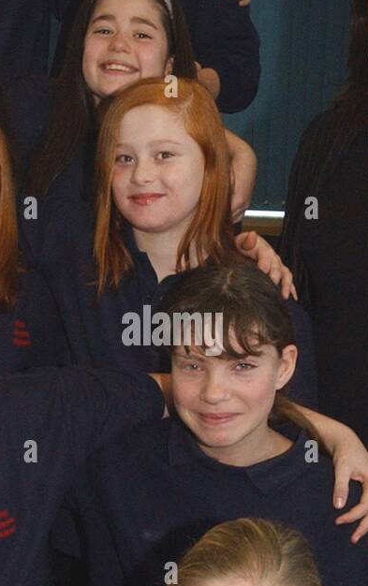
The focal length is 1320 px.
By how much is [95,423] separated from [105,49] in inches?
30.7

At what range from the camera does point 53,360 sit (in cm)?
232

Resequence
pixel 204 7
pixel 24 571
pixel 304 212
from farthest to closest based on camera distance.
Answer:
pixel 204 7
pixel 304 212
pixel 24 571

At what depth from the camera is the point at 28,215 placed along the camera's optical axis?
7.72 ft

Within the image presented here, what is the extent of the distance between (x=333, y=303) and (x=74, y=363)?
17.9 inches

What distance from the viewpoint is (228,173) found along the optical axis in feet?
7.42

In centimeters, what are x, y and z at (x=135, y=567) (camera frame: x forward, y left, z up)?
(200, 7, -42)

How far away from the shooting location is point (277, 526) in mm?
1715

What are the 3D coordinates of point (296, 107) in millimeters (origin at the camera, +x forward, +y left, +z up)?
(6036, -507, 836)

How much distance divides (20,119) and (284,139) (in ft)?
11.7

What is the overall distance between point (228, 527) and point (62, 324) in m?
0.72

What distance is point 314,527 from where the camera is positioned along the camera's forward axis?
1.93 metres

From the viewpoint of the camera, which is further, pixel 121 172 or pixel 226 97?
pixel 226 97

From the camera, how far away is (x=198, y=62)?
9.45 feet

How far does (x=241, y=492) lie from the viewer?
1959 millimetres

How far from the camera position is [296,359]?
6.96ft

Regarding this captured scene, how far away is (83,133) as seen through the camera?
2467 mm

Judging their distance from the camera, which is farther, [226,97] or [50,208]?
[226,97]

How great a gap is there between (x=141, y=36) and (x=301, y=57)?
363 centimetres

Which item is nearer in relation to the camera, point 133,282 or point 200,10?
point 133,282

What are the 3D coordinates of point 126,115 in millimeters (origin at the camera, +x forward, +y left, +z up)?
(2209, 95, 293)

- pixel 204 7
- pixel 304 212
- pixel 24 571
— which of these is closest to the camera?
pixel 24 571

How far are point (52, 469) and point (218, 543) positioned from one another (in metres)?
0.41
